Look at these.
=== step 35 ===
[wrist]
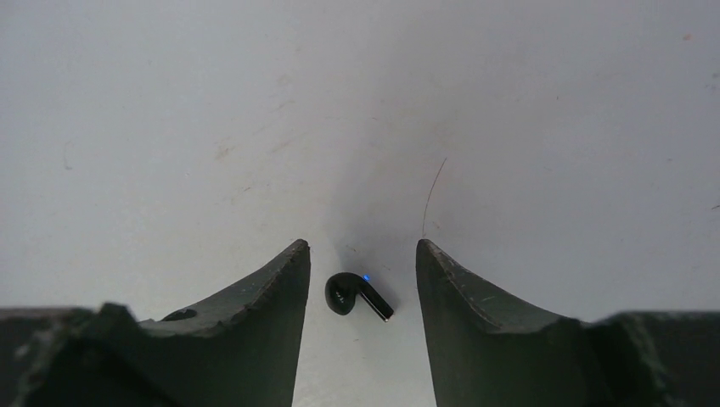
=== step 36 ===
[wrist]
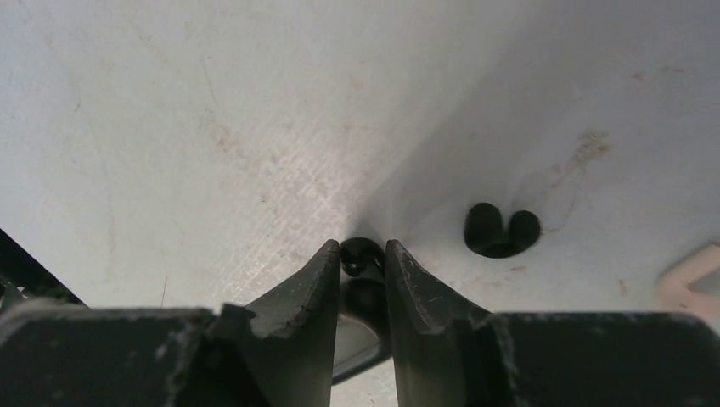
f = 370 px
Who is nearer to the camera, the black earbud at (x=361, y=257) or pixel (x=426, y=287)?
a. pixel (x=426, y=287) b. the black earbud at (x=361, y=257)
a

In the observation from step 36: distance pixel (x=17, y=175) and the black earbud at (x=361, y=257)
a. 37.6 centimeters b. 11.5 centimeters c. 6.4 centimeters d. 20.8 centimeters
d

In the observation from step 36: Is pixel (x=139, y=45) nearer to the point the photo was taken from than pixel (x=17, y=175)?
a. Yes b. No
a

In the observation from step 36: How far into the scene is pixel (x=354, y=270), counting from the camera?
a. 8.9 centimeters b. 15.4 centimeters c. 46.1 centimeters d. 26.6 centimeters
b

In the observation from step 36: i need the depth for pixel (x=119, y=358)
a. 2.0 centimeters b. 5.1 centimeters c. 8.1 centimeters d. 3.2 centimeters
d

